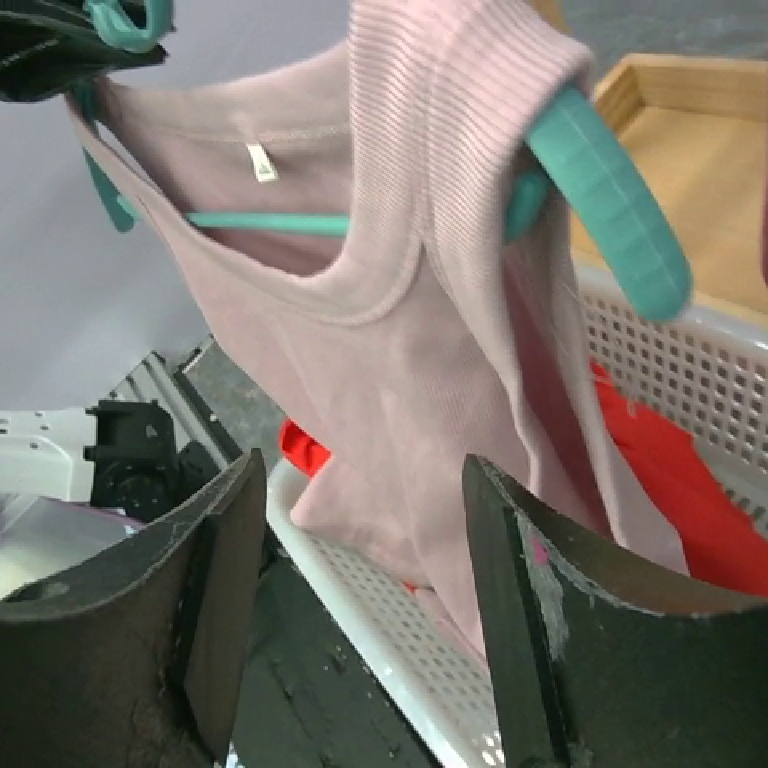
In image coordinates, the gripper lies on the following side of the white basket @ <760, 416>: left.
Increasing the gripper's distance from the red garment @ <680, 496> requires a lateral move to the left.
